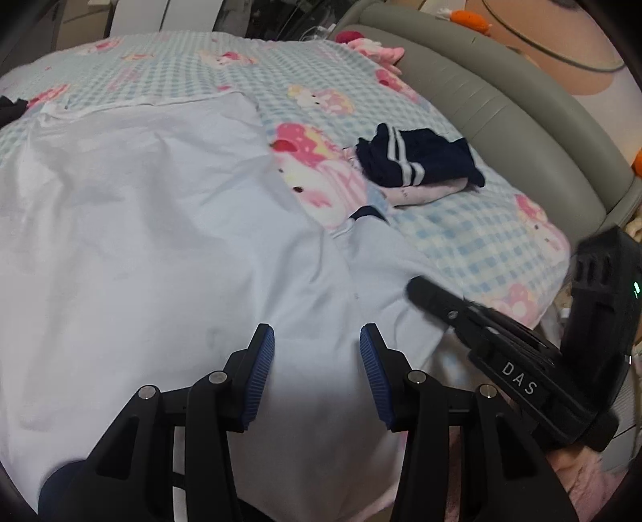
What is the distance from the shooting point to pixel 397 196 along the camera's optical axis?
0.273 metres

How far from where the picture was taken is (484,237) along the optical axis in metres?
0.267

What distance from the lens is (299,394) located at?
0.117m

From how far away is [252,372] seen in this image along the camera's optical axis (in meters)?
0.084

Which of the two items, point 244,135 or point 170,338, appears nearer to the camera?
point 170,338

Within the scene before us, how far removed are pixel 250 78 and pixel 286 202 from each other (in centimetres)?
46.1

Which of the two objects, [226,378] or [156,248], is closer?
[226,378]

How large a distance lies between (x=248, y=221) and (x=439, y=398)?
0.150m

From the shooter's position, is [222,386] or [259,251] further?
[259,251]

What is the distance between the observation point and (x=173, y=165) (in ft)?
0.592

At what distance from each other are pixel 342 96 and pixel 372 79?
22.0 cm

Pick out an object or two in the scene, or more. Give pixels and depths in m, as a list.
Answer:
- checked bedsheet (474, 237): 0.268 m
- pale blue shirt (161, 241): 0.127 m

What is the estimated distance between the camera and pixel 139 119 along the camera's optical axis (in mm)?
206

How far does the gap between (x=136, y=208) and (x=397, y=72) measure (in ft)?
2.897

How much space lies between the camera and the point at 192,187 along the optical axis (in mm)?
169

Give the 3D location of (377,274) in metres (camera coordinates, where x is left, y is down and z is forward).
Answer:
(-0.044, 0.006, 0.170)

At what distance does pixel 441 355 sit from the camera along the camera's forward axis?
0.174 m

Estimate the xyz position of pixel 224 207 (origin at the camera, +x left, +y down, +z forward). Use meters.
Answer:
(0.065, -0.042, 0.165)
